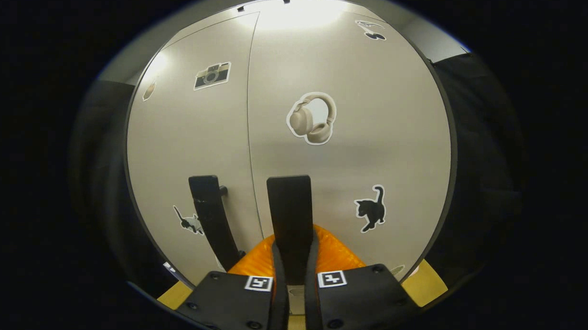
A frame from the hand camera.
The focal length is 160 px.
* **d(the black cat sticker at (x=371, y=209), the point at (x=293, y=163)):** 10 cm
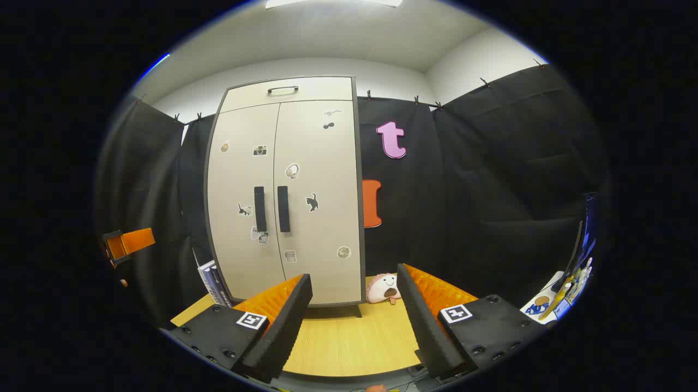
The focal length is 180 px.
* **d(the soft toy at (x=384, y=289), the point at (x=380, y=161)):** 81 cm
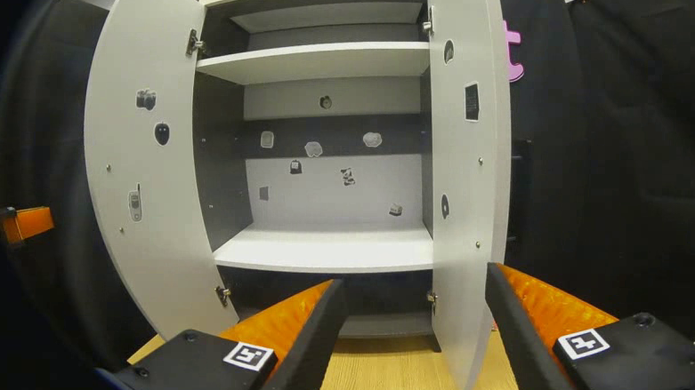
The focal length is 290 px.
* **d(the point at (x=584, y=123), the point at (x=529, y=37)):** 20 cm
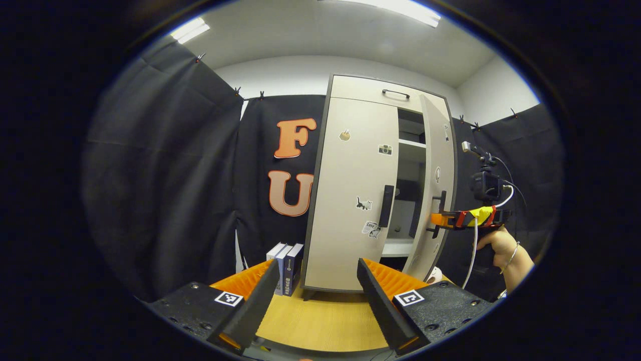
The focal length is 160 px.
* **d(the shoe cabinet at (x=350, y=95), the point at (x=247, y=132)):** 84 cm
